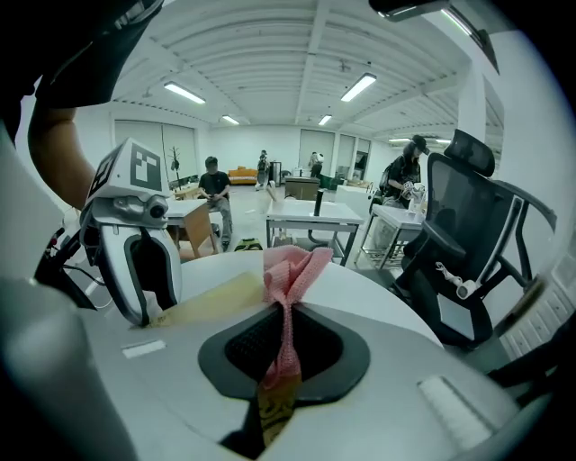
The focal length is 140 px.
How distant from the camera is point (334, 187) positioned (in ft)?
17.78

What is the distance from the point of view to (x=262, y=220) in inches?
107.65

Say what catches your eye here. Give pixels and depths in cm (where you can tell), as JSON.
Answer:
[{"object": "book", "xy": [211, 298], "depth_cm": 12.2}, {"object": "cloth", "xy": [288, 270], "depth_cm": 10.8}, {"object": "black office chair", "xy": [472, 225]}]

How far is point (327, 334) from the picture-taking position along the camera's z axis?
0.06 metres

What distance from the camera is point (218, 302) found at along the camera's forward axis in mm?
119

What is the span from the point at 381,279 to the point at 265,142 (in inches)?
226.50

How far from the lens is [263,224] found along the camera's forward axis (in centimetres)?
257.3

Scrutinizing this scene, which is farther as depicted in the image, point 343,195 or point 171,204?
point 343,195

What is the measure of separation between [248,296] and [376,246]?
1.99 metres

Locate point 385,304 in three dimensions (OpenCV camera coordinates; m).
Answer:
(0.145, 0.106, 0.161)

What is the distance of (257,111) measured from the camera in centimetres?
333.7

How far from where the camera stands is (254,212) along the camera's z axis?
3028mm

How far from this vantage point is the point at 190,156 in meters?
3.91

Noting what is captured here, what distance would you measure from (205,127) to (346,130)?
217.58 inches

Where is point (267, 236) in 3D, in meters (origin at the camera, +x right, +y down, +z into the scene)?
(-0.150, 0.026, 1.005)

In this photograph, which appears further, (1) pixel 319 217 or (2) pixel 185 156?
(2) pixel 185 156

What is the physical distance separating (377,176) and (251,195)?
210.89 inches

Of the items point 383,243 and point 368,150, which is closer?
point 383,243
